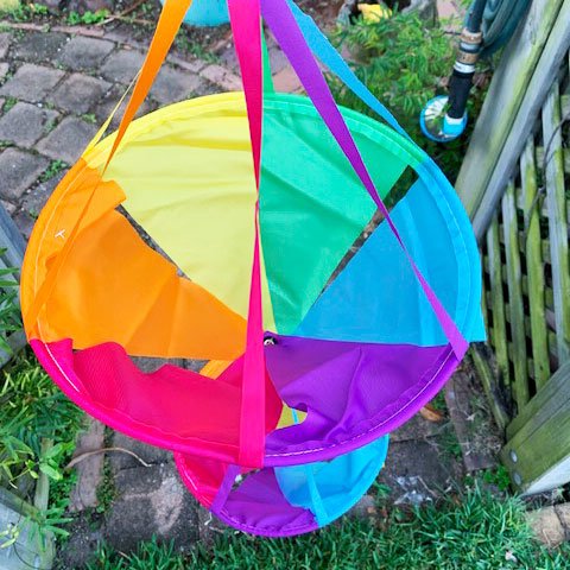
Input: Can the hand, opened 40 centimetres, get around the circular fabric rim near <272, 100>? Answer yes or no.
Output: Yes.
Input: Need to know how long the orange fabric panel near <122, 287> is before moving on.
Output: Around 18.2 centimetres.
Input: Along the viewing direction, how far away is the circular fabric rim near <272, 100>?
Output: Around 70.6 centimetres.
